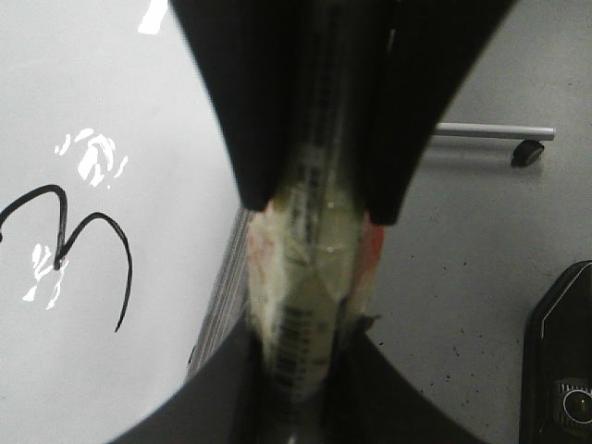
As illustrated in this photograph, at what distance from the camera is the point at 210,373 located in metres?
0.08

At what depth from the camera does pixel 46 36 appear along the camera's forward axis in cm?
21.4

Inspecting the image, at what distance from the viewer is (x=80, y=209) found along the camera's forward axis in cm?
21.3

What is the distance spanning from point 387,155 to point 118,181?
18.7 cm

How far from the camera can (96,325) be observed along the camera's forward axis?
0.21 metres

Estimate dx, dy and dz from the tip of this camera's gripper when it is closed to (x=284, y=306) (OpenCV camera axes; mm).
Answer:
(-2, -15, -35)

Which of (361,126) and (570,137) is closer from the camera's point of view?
(361,126)

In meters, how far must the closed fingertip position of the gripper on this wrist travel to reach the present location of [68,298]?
0.14

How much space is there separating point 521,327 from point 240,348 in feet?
3.27

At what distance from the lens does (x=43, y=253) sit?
203mm

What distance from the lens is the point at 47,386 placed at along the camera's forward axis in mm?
198

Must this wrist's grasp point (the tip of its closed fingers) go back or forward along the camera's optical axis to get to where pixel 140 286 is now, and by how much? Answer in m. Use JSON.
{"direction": "forward", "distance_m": 0.108}

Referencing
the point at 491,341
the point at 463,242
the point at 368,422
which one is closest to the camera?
the point at 368,422

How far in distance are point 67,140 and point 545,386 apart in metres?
0.86

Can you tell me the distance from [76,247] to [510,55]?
48.46 inches

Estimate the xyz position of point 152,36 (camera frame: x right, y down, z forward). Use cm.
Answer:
(-7.7, -8.8, 24.4)

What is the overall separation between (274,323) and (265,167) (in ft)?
0.10

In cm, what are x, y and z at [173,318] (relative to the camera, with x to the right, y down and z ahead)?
(-6.2, 5.8, 23.1)

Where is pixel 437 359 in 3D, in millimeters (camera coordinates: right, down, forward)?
(296, 326, 961)

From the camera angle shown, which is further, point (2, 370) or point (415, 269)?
point (415, 269)

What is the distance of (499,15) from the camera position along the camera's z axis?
50 mm

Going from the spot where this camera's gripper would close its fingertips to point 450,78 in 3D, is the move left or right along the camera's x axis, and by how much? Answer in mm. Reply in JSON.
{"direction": "right", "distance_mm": 19}

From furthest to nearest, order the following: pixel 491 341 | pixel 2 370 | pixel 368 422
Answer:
1. pixel 491 341
2. pixel 2 370
3. pixel 368 422

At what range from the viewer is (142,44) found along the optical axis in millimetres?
240

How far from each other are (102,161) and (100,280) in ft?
0.19

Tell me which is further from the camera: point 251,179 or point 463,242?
point 463,242

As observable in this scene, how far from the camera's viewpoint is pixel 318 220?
75 millimetres
